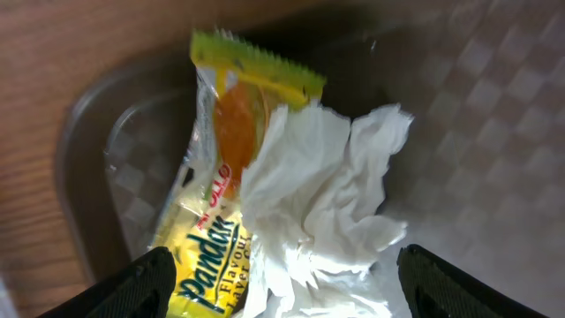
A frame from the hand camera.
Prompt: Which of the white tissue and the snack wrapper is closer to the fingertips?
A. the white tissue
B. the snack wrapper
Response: A.

